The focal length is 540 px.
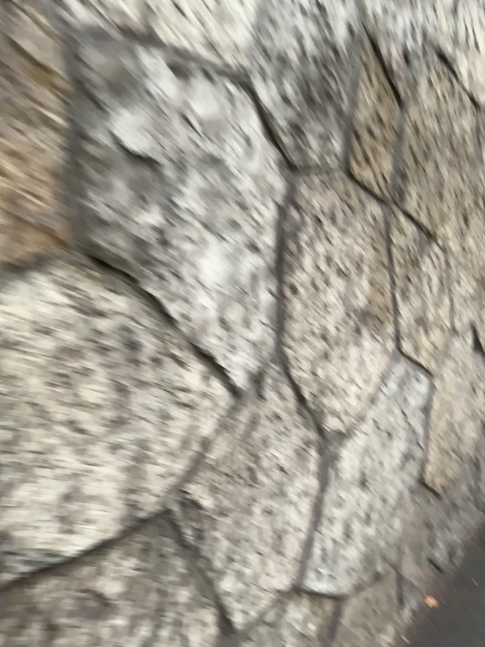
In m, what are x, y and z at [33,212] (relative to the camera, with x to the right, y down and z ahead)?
(-0.23, -0.12, 0.60)

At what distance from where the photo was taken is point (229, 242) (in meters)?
0.87

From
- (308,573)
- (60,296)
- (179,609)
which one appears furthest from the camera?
(308,573)

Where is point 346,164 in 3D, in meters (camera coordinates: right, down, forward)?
(0.22, -0.32, 1.12)

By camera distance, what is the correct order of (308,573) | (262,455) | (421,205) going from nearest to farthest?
(262,455) → (308,573) → (421,205)

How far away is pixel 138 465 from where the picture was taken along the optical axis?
77 cm

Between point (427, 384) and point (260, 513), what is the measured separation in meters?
0.80

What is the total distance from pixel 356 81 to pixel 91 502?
946 millimetres

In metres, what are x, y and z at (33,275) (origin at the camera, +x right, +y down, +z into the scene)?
(-0.24, -0.05, 0.62)

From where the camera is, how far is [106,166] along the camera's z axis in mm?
676

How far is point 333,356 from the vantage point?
1.15 m

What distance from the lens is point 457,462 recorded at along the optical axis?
1.66 m

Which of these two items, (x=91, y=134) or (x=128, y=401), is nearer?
(x=91, y=134)

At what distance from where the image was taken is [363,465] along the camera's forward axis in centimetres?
132

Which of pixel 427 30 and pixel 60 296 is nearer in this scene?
pixel 60 296

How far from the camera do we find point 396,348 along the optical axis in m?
1.39

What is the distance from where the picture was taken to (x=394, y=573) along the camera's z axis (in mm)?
1562

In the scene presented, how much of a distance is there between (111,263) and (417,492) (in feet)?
4.25

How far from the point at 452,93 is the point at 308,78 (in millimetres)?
740

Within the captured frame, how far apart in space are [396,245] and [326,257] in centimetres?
32

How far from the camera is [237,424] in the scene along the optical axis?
927 mm

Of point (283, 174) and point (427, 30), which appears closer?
point (283, 174)

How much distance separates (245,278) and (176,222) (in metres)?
0.18
